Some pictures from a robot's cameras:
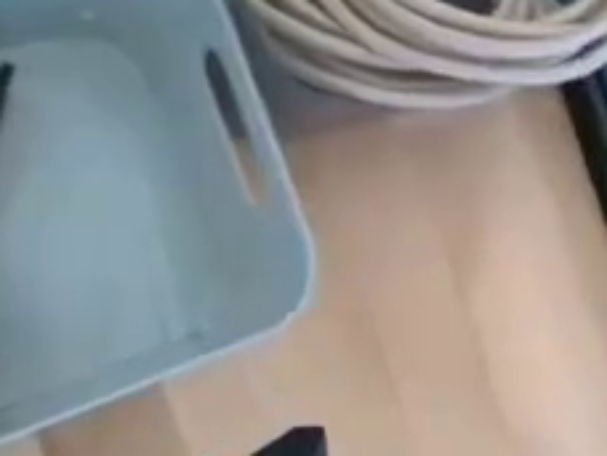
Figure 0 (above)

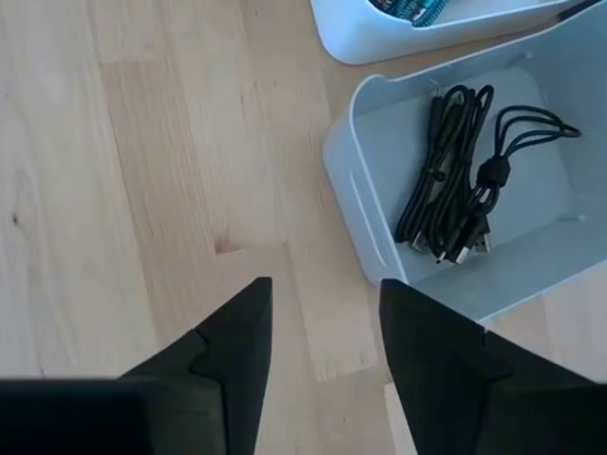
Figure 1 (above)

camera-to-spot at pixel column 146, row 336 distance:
0.25 m
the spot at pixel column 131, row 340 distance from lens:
0.25 m
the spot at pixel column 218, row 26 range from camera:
0.26 m
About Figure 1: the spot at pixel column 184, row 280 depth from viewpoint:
0.26 m
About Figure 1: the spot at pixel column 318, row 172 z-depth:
0.28 m
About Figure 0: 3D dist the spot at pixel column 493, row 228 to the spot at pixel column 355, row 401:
0.11 m
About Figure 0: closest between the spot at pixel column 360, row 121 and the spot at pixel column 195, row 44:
the spot at pixel column 195, row 44
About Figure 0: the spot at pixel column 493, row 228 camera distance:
0.42 m
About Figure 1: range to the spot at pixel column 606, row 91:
0.28 m
